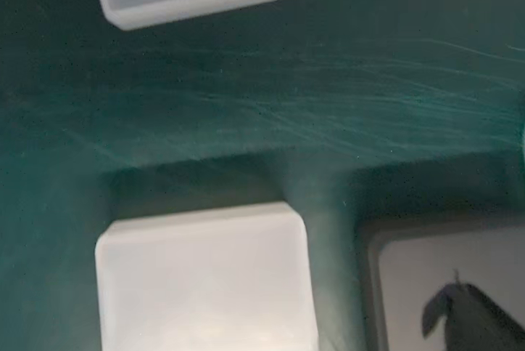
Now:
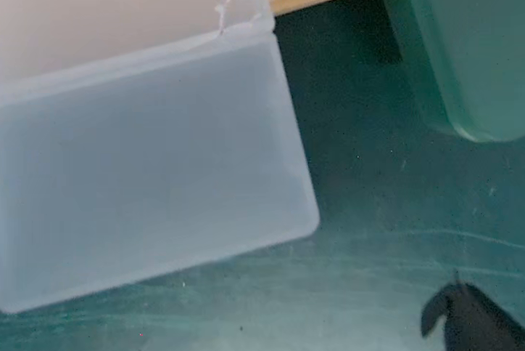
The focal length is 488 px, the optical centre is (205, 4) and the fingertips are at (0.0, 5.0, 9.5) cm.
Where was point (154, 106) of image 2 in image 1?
out of view
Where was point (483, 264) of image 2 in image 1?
[455, 65]
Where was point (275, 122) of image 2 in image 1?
out of view
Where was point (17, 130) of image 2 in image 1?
out of view
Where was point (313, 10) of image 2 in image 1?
out of view
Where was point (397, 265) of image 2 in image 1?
[389, 64]
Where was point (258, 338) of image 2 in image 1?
[281, 112]
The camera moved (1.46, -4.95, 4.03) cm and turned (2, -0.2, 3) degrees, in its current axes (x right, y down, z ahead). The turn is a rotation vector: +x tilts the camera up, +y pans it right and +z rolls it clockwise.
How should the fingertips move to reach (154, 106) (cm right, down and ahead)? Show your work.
Match in image 1: out of view, so can't triangulate
Depth by eye: about 10.9 cm
Right of the camera: about -1.1 cm
Down from the camera: about 2.1 cm
Offset = (right, down, depth) - fingertips = (-1.1, 2.1, 10.9) - (0.0, 5.0, 9.5) = (-1.1, -2.9, 1.4) cm
Would closing now pinch that exact spot? no
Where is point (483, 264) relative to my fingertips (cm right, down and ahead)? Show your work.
Match in image 1: (455, 65)
Lens distortion: small
With the camera's turn undone = (455, 65) rotated by (-2, 0.2, -3) degrees = (462, 69)
Shift in y = 69 - 264 = -195 px
Pixels from centre = 69 - 4 = 65 px
Depth = (focal length * move down - pixels from centre * move ahead) / shift = (488 * (-4.95) - 65 * 4.03) / (-195) = (-2415.6 - 261.95) / (-195) = -2677.55 / (-195) = 13.7 cm
Right of the camera: about 7.8 cm
Down from the camera: about 6.8 cm
Offset = (right, down, depth) - fingertips = (7.8, 6.8, 13.7) - (0.0, 5.0, 9.5) = (7.8, 1.8, 4.2) cm
Would closing now pinch that exact spot? no
